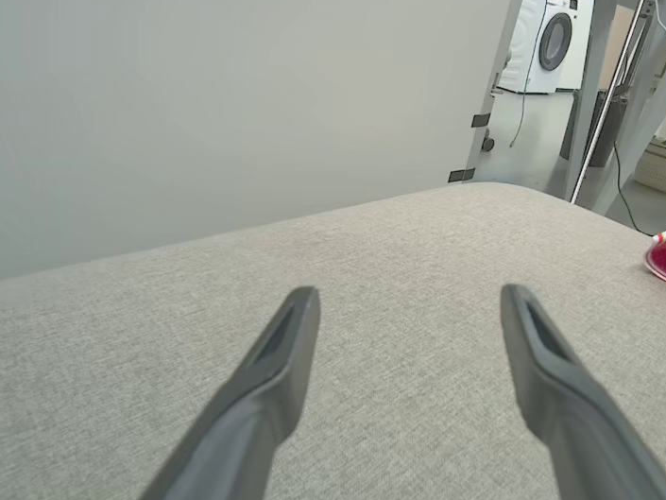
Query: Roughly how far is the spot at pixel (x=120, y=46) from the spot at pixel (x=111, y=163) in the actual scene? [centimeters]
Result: 10.9 cm.
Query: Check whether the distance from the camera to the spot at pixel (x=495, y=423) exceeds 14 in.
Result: Nope.
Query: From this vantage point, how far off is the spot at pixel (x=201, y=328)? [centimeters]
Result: 23.6 cm.
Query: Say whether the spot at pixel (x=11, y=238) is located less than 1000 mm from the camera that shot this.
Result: Yep.
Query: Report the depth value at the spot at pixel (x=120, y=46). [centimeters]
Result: 44.0 cm.
